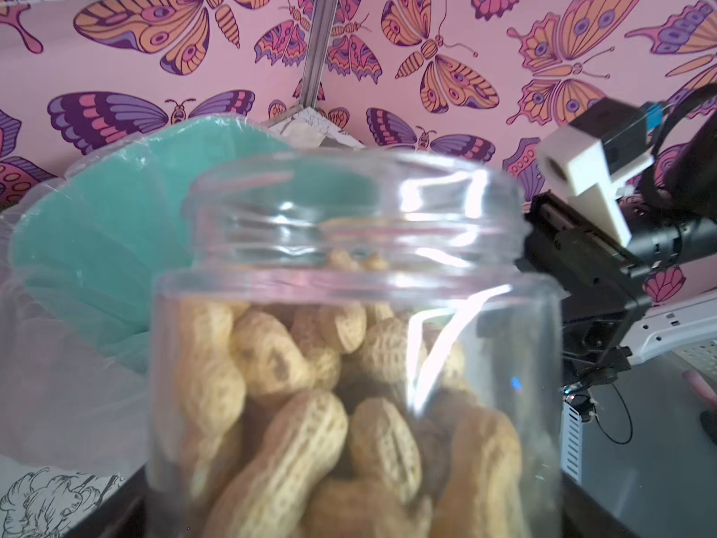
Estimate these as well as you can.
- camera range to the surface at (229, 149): 290 millimeters
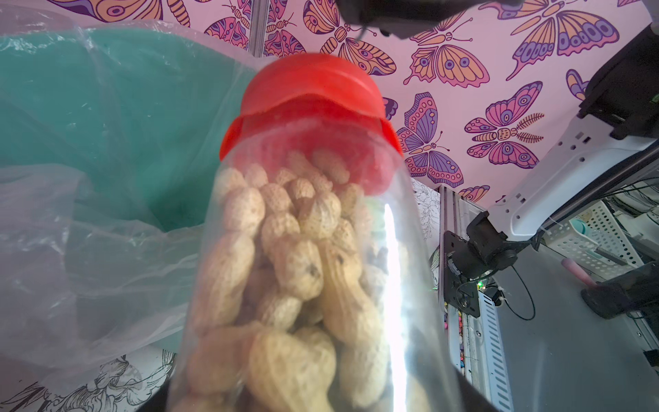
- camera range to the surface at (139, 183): 296 millimeters
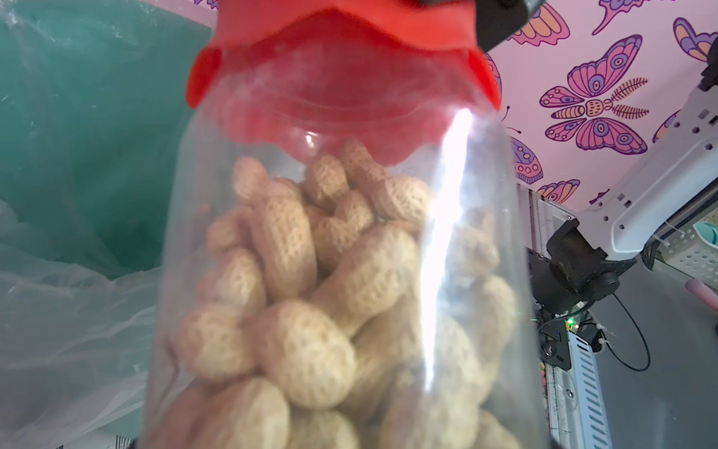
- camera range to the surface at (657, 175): 363 millimeters
